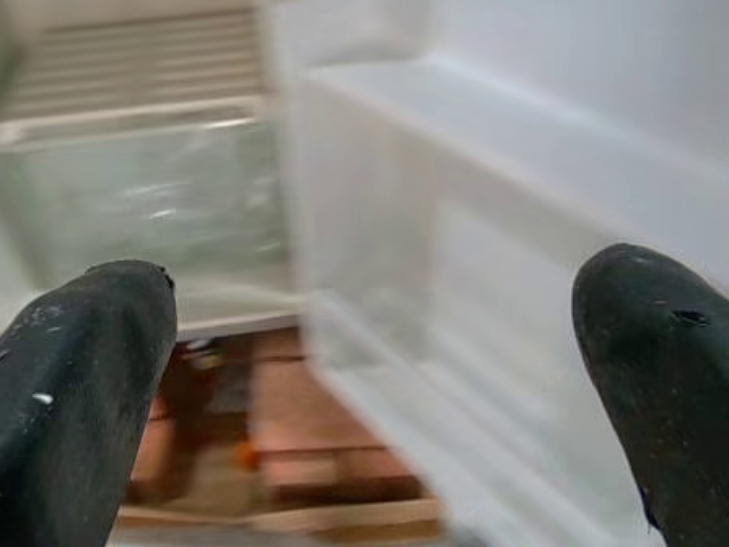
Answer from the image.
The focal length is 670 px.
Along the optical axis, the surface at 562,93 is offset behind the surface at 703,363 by 31 centimeters.
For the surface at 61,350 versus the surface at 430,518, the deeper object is the surface at 430,518.
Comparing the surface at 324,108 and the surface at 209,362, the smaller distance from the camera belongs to the surface at 324,108.
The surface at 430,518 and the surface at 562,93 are 61 centimeters apart.
